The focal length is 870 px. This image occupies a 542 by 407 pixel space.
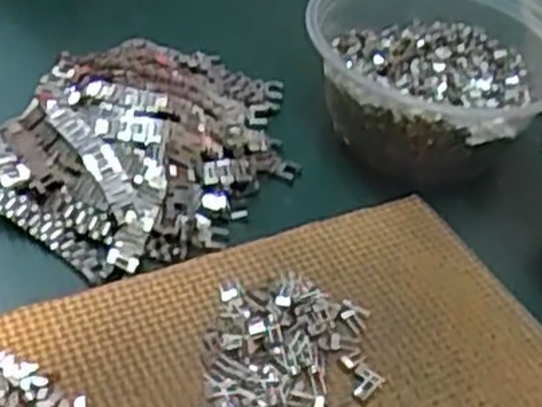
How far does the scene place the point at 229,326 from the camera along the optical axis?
1.139ft

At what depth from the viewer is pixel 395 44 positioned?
0.478 meters

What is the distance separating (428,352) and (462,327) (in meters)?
0.021

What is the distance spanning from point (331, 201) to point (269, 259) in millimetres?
77

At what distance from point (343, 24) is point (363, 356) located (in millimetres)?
203

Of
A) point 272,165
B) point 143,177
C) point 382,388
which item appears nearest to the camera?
point 382,388

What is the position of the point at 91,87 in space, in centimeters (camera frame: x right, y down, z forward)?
(-8.8, -5.7, 42.4)

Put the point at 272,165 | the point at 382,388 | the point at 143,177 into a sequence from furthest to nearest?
the point at 272,165 → the point at 143,177 → the point at 382,388

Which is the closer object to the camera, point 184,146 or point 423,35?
point 184,146

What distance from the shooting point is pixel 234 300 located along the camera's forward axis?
35.9cm

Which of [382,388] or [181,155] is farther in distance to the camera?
[181,155]

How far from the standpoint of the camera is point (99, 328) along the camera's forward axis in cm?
34.2

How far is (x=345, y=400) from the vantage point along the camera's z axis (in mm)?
332

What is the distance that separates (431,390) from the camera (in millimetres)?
341

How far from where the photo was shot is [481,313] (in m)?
0.372

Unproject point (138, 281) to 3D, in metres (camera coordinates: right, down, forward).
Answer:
(-0.056, 0.033, 0.365)

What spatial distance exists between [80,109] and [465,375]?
21.4 cm

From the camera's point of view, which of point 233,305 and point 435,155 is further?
point 435,155

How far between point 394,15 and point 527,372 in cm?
21.9

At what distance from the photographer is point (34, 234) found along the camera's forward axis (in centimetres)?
38.6

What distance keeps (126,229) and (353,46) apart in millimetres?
173

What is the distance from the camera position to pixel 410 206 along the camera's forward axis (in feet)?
1.375

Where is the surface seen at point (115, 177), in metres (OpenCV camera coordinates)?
(-0.070, -0.012, 0.391)
